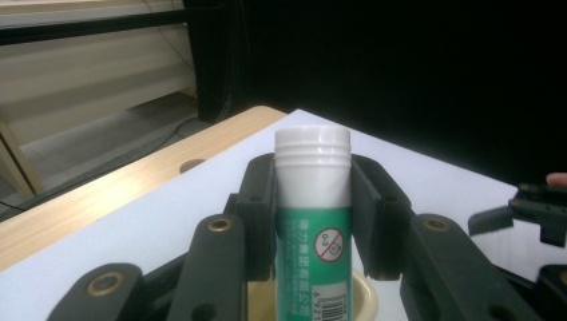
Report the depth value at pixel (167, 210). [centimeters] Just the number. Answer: 34
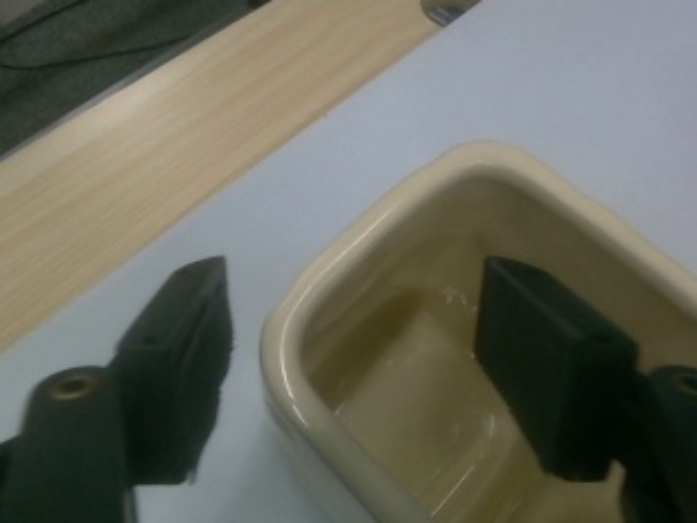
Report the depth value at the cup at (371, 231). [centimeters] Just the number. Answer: 11
